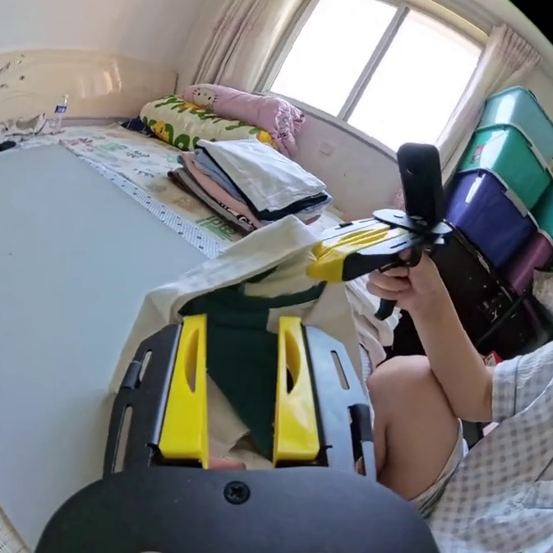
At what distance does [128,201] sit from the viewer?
0.486 m

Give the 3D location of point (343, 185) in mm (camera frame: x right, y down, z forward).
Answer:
(501, -672, 1623)

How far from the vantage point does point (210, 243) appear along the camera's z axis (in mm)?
488

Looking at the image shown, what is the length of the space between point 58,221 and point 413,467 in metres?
0.795

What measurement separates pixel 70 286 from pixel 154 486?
0.336 m

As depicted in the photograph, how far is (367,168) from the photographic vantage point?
1535 millimetres

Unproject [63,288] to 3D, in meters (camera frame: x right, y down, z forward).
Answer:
(-0.293, 0.006, 0.233)

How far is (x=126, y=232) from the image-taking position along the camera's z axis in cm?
39.1

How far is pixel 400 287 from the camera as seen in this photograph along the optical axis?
25.0cm

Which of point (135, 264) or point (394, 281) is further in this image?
point (135, 264)

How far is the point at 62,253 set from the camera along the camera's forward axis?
27.6cm

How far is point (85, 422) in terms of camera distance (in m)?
0.138

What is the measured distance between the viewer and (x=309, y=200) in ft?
2.262

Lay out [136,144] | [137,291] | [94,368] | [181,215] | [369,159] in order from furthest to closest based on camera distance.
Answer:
[369,159], [136,144], [181,215], [137,291], [94,368]

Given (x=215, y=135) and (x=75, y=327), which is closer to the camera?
(x=75, y=327)

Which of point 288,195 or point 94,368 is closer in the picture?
point 94,368

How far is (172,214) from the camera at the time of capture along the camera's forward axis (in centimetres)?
52.1

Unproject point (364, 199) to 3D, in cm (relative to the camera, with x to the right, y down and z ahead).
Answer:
(64.4, -56.9, 160.5)

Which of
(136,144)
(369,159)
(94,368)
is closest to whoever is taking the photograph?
(94,368)

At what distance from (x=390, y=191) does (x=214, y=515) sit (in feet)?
6.018

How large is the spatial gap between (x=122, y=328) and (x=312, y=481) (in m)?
0.282

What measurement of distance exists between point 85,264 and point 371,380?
0.523 meters

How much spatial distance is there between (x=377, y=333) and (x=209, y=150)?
674 mm
